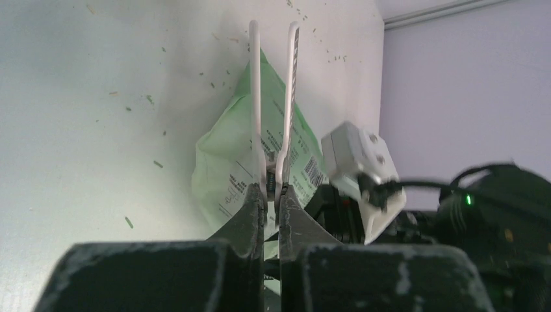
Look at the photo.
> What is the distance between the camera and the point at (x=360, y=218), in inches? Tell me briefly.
The point at (x=360, y=218) appears at a camera distance of 7.8 in.
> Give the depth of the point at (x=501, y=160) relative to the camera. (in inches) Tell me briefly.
The distance from the camera to the point at (x=501, y=160) is 27.7 in.
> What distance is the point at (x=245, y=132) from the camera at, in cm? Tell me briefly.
From where the picture was taken, the point at (x=245, y=132) is about 31.3 cm away.
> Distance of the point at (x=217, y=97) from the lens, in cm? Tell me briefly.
The camera is separated from the point at (x=217, y=97) by 31.2 cm.
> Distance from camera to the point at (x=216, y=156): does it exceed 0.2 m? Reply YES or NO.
YES
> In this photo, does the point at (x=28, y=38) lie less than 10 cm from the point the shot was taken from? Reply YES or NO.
NO
